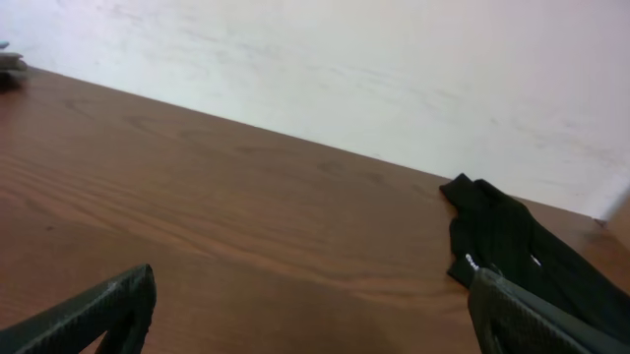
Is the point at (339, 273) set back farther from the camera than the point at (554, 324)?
yes
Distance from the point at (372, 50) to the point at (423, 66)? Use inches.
3.6 inches
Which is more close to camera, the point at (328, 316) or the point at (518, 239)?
the point at (328, 316)
